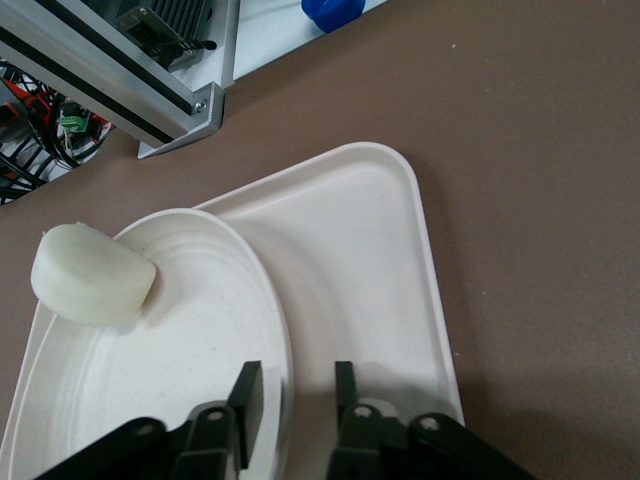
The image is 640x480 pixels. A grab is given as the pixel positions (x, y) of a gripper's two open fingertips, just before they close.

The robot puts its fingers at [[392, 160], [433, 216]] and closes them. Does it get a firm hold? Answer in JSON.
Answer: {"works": false, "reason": "too_narrow"}

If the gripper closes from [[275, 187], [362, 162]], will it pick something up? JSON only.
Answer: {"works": false, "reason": "too_narrow"}

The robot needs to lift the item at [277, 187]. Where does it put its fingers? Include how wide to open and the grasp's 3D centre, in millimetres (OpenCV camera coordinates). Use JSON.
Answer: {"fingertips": [[296, 147], [339, 208]], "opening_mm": 54, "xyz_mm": [-3, -35, 208]}

